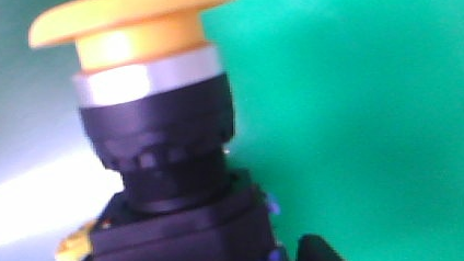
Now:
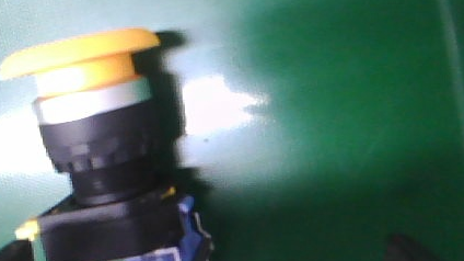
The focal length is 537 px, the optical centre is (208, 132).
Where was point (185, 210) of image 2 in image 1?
moved
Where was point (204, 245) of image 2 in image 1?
moved
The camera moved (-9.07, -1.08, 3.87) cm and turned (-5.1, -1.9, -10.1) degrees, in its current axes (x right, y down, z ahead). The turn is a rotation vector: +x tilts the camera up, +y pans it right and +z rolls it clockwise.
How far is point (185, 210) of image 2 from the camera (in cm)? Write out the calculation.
Same point in image 1: it moved, so can't triangulate
Depth by eye ≈ 13.1 cm
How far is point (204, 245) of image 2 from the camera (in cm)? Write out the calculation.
Same point in image 1: it moved, so can't triangulate
Depth by eye ≈ 14.1 cm
